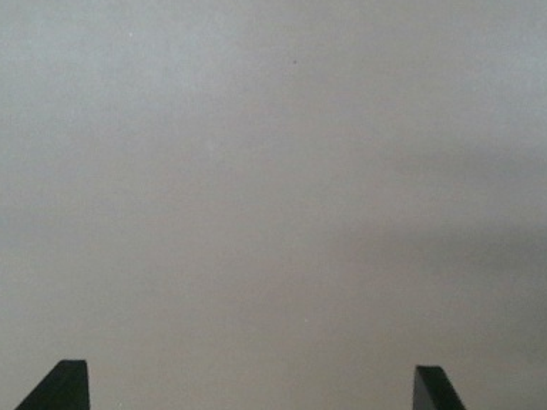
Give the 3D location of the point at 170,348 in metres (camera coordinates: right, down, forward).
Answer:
(-0.112, 0.155, 0.606)

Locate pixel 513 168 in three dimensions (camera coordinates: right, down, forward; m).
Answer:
(0.243, -0.037, 0.551)

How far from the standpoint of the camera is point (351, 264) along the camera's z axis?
0.578 m

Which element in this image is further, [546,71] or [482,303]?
[482,303]

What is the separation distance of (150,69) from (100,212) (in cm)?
15.9

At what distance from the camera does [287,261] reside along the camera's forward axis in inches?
22.88

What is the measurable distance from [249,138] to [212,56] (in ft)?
0.296

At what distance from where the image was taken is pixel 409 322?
585 mm

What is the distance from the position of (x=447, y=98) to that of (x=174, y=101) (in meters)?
0.275

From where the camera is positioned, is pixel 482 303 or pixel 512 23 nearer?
pixel 512 23

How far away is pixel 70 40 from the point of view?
55.5cm

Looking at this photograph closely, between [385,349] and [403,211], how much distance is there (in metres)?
0.151

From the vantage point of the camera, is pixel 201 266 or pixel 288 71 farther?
pixel 201 266

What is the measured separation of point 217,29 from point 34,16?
0.185m

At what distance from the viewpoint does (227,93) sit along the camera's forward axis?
0.555 metres

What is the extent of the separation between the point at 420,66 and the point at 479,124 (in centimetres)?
8.3

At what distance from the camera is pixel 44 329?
611mm

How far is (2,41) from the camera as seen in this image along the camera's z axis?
0.558 meters

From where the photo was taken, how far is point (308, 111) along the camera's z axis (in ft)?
1.815

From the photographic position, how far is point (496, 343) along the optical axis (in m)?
0.583

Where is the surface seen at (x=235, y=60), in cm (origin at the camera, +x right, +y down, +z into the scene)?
(-3.7, -14.5, 54.8)
